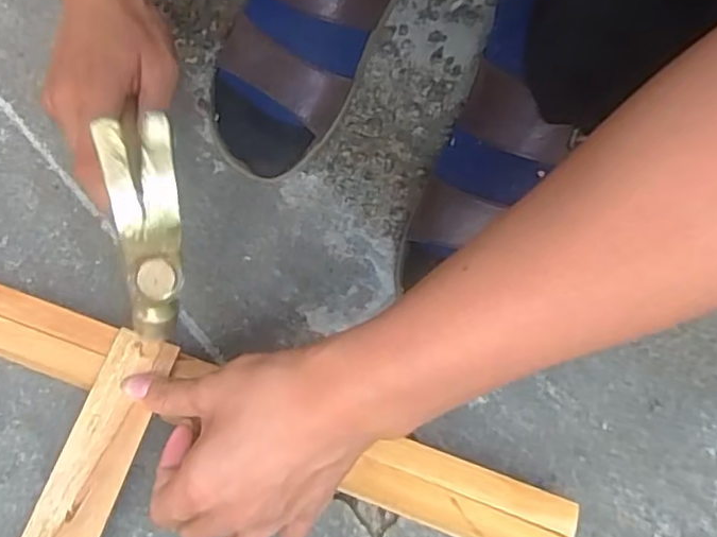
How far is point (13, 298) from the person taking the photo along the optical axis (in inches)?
15.06

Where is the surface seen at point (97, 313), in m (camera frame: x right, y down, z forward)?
(-0.179, 0.030, 0.415)

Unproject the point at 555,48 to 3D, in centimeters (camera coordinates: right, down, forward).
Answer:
(10.1, -12.0, 37.8)

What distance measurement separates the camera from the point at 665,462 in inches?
17.90

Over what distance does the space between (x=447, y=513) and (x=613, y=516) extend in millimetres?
112

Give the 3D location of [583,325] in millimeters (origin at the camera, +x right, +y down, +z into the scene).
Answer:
(70, 18, 231)

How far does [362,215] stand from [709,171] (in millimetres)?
302

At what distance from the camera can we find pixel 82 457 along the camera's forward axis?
345mm

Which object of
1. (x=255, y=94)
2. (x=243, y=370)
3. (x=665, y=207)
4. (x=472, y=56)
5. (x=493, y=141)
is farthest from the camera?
(x=472, y=56)

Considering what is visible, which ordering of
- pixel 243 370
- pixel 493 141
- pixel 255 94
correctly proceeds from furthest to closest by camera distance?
1. pixel 255 94
2. pixel 493 141
3. pixel 243 370

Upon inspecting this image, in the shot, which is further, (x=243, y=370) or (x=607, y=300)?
(x=243, y=370)

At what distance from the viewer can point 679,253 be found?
0.207 metres

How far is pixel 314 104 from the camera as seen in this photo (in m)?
0.468

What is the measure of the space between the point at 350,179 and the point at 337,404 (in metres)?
0.245

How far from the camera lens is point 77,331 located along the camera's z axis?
0.384m

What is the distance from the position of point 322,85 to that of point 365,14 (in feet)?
0.180

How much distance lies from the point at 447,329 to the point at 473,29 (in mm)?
332

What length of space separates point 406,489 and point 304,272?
0.519ft

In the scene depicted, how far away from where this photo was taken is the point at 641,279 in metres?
0.216

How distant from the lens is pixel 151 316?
33.8 cm

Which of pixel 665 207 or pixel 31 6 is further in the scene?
pixel 31 6

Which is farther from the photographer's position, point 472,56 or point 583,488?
point 472,56

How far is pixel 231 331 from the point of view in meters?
0.431
